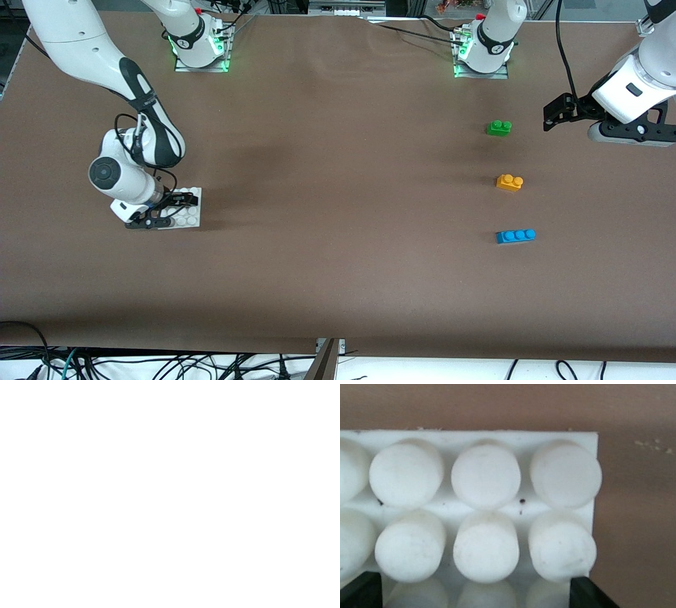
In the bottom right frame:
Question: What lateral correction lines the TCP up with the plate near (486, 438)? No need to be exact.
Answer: right by 4 mm

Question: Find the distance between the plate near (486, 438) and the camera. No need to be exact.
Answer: 135 mm

